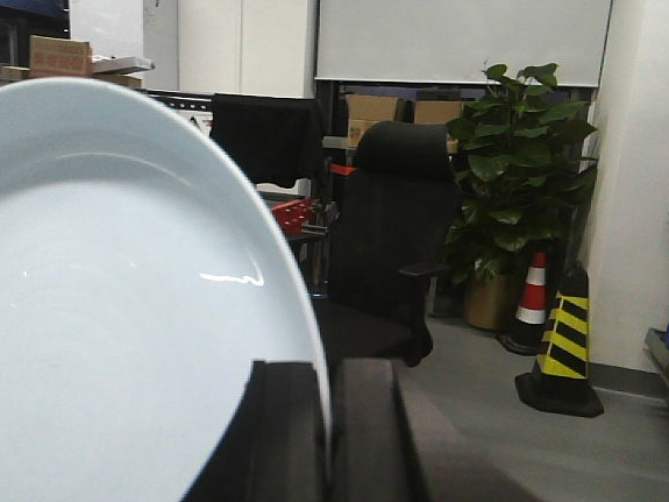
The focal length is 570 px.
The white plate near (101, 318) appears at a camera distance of 164 millimeters.
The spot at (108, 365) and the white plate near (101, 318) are 13 millimeters apart.
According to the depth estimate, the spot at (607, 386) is 2485 millimeters from the camera.
